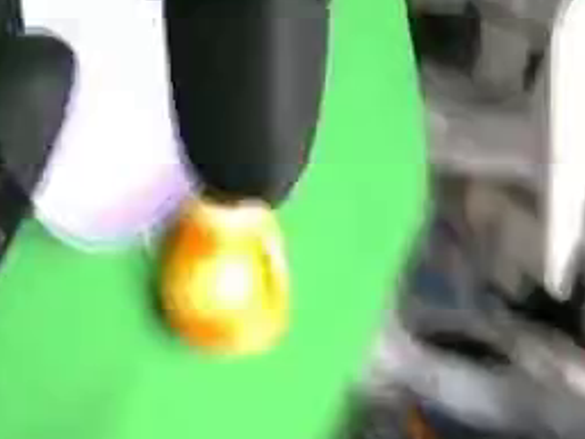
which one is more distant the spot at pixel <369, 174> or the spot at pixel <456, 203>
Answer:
the spot at pixel <456, 203>
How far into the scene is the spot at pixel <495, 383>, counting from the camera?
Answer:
117.4 inches
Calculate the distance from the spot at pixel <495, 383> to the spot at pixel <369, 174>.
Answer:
93.1 inches
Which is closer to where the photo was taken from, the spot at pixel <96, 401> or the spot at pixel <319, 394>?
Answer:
the spot at pixel <96, 401>
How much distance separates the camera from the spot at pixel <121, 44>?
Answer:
16.0 inches
